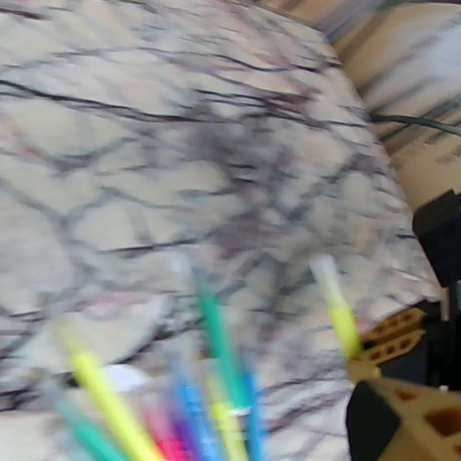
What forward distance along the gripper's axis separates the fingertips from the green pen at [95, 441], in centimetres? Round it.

Still 8 centimetres.

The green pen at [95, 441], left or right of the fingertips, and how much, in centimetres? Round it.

About 3 centimetres left, I think.

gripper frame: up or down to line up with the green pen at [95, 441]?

Shift down.

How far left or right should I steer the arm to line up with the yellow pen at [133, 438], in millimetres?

About 12 millimetres left.

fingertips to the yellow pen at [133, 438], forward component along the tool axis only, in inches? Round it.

4 inches.

